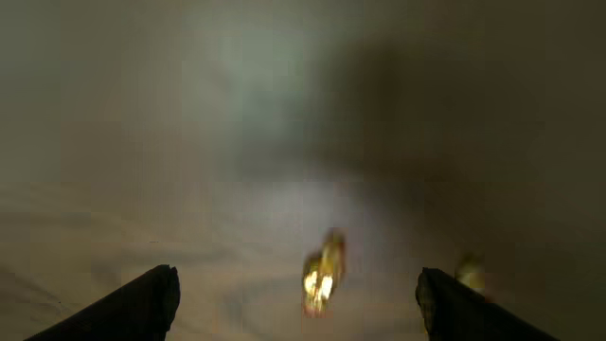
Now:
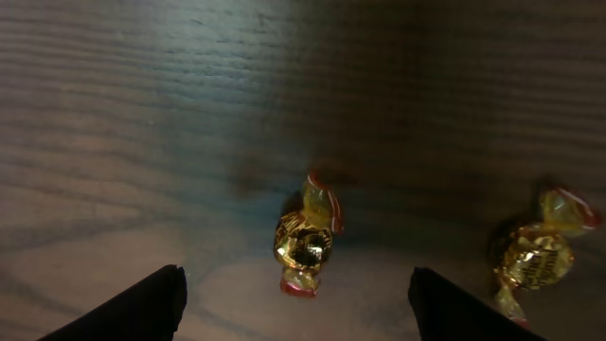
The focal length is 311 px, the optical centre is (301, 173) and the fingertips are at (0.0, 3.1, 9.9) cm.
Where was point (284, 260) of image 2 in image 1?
[305, 288]
